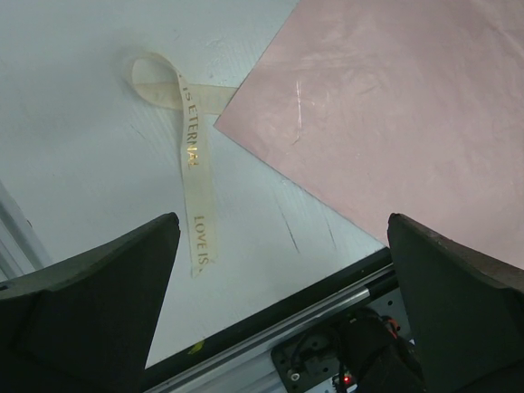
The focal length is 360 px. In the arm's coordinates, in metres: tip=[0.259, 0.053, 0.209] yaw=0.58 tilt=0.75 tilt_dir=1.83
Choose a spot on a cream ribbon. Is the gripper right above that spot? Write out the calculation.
Cream ribbon: at (198, 100)
Where the gripper would land: (227, 163)
Error right in the picture ≈ -0.023 m
Error up in the picture ≈ 0.057 m
Picture right, in the arm's axes = (cos(yaw), sin(yaw)) = (cos(0.58), sin(0.58)) = (0.836, 0.548)
Picture up, in the arm's axes = (-sin(yaw), cos(yaw)) = (-0.548, 0.836)
Move = error right × picture right + error up × picture up = -0.023 × (0.836, 0.548) + 0.057 × (-0.548, 0.836) = (-0.050, 0.035) m
Goal = tip + move = (0.259, 0.053) + (-0.050, 0.035) = (0.209, 0.088) m
Length of the move = √((-0.050)² + 0.035²) = 0.061 m
Lined up (within 0.02 m)? 0.061 ≥ 0.02, so no
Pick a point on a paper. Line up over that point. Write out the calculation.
Paper: at (402, 94)
Where the gripper would land: (227, 163)
Error right in the picture ≈ 0.181 m
Error up in the picture ≈ 0.066 m
Picture right, in the arm's axes = (cos(yaw), sin(yaw)) = (cos(0.58), sin(0.58)) = (0.836, 0.548)
Picture up, in the arm's axes = (-sin(yaw), cos(yaw)) = (-0.548, 0.836)
Move = error right × picture right + error up × picture up = 0.181 × (0.836, 0.548) + 0.066 × (-0.548, 0.836) = (0.115, 0.154) m
Goal = tip + move = (0.259, 0.053) + (0.115, 0.154) = (0.374, 0.207) m
Length of the move = √(0.115² + 0.154²) = 0.192 m
Lined up before moving (within 0.02 m)? 0.192 ≥ 0.02, so no
